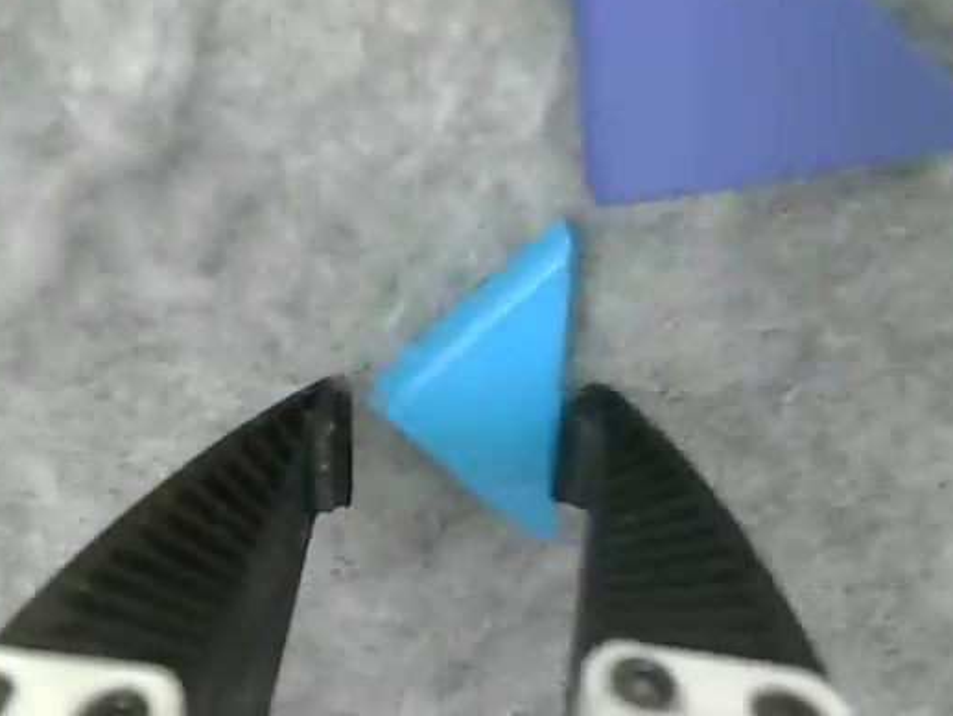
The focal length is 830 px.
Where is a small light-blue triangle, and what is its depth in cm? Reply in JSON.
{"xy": [489, 375], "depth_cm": 11.0}
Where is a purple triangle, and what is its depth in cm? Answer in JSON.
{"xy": [719, 52], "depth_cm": 9.1}
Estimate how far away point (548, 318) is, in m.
0.106
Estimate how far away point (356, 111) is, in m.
0.099
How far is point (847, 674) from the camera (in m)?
0.143
